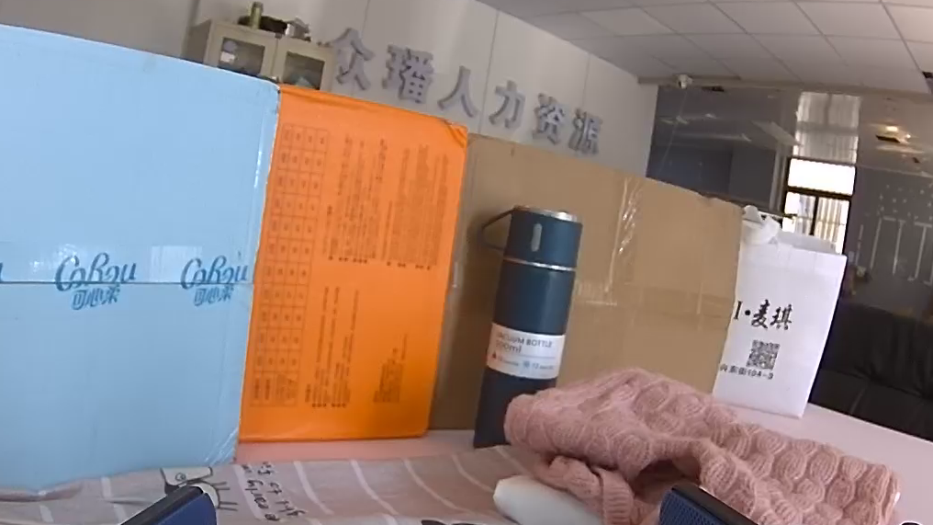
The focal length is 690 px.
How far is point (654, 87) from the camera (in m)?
6.085
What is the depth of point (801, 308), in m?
0.892
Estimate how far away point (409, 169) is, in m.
0.574
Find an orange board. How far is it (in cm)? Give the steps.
Pixel: (363, 196)
Edges: (329, 439), (375, 104)
Size in the image = sqrt((375 - 329)^2 + (439 - 104)^2) = 338 px
True size: about 28.6 cm
Distance = focal length * true size / size in the image = 690 * 28.6 / 338 = 58.4 cm
